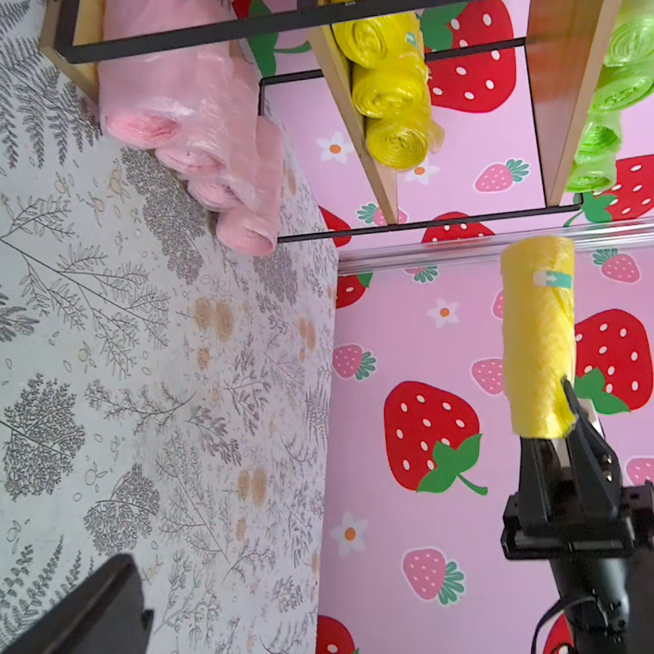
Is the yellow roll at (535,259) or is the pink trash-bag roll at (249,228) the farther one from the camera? pink trash-bag roll
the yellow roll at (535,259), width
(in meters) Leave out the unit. 0.046
